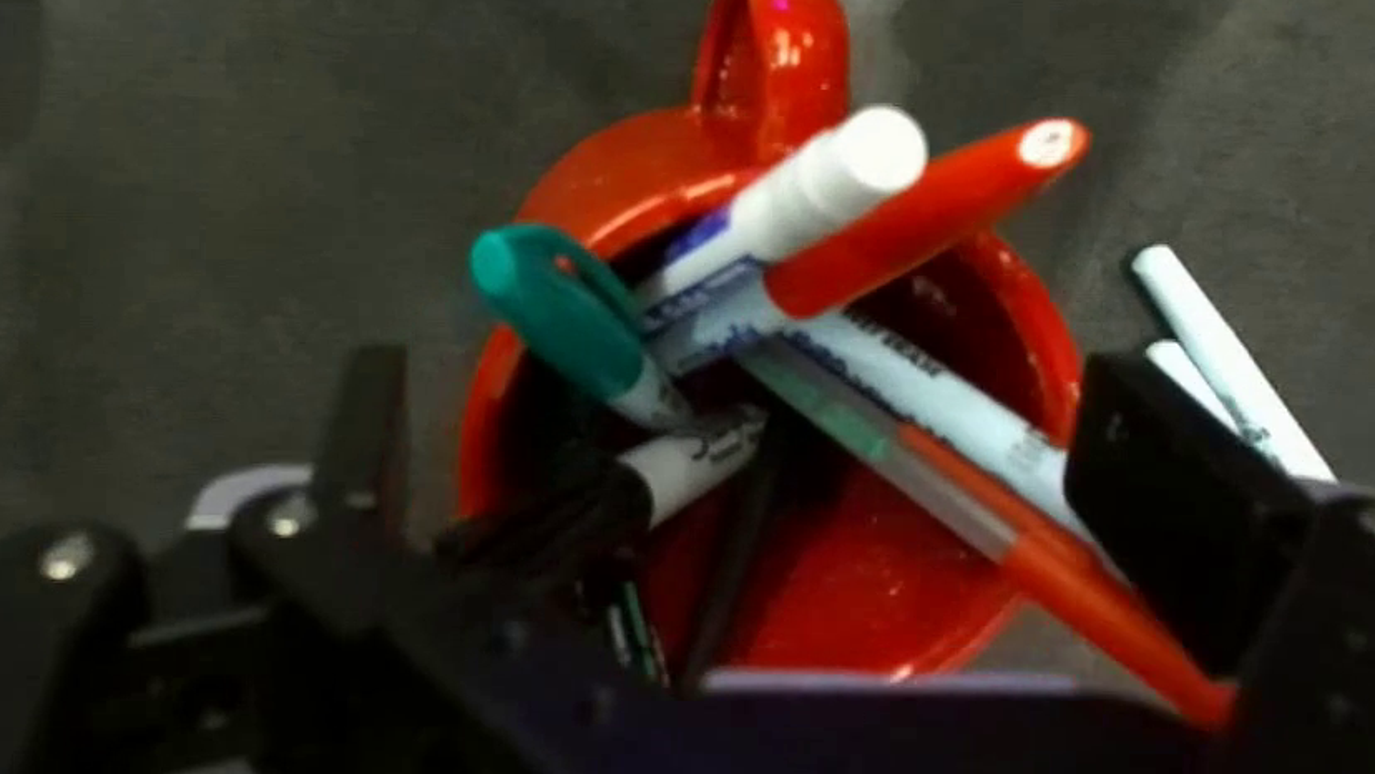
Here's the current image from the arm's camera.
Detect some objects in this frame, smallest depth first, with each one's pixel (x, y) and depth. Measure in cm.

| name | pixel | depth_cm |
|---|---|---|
| white marker | [842, 173] | 12.6 |
| red marker | [963, 191] | 14.2 |
| green marker | [567, 306] | 15.8 |
| white marker | [882, 364] | 18.5 |
| white marker | [675, 470] | 19.0 |
| white marker | [1216, 351] | 25.5 |

